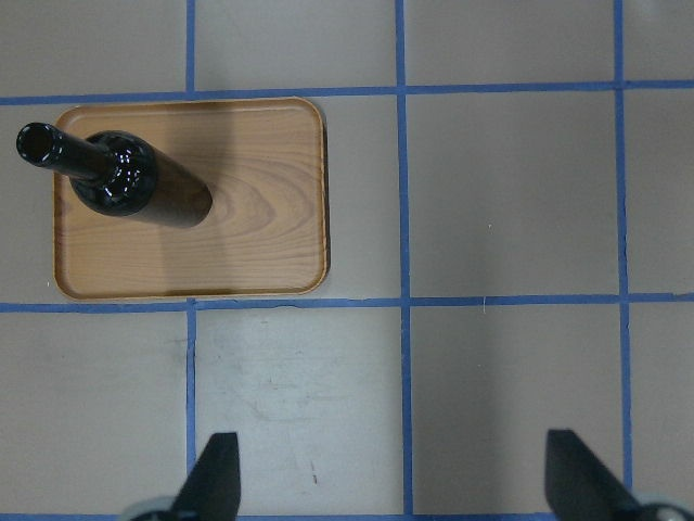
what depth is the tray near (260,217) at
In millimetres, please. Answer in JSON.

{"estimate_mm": 565}

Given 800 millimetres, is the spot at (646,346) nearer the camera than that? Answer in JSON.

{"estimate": true}

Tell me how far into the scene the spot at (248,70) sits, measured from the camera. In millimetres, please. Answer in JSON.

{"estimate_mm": 572}

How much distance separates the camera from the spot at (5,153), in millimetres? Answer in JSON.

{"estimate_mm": 577}

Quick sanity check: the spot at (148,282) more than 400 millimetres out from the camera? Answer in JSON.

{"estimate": true}

